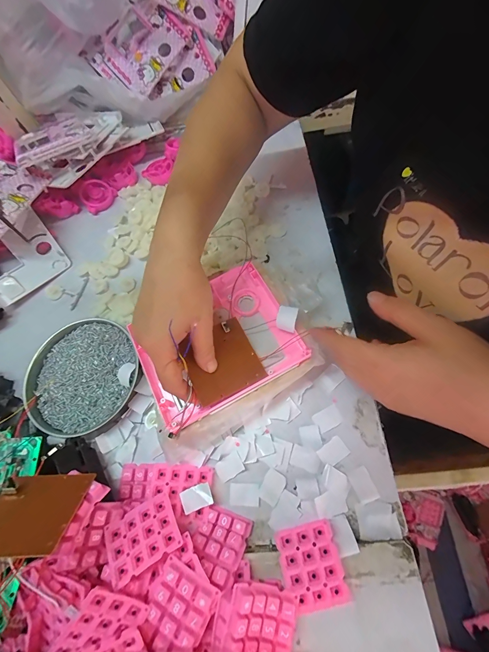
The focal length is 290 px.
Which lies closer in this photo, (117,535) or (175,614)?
(175,614)

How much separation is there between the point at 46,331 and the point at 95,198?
22.1 cm

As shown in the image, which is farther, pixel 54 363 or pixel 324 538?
pixel 54 363

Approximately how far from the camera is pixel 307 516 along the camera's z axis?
0.27 metres

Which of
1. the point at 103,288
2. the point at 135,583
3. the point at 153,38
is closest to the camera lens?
the point at 135,583

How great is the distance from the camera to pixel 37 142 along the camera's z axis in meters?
0.47

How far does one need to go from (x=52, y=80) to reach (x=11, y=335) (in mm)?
396

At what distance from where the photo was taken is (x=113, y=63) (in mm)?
464

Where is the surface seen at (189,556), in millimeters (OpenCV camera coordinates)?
(-47, 194, 243)

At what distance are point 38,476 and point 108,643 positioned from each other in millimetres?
143

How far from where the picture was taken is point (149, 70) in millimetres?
455

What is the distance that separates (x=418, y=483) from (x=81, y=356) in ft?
1.90

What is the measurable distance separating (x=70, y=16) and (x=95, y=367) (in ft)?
1.62

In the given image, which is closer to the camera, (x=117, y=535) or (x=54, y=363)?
(x=117, y=535)

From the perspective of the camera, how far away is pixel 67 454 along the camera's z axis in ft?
0.96

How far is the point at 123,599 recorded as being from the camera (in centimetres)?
22.2

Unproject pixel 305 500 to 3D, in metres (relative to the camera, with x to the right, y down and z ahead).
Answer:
(0.059, 0.169, 0.279)

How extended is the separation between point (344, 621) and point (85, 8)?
77.1cm

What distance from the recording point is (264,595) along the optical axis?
0.767 ft

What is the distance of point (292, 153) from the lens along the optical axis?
1.507ft

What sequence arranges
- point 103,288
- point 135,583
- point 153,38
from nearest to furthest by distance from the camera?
point 135,583 → point 103,288 → point 153,38

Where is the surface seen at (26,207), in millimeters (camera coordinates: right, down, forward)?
(-306, -167, 405)

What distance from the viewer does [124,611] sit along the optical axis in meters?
0.22
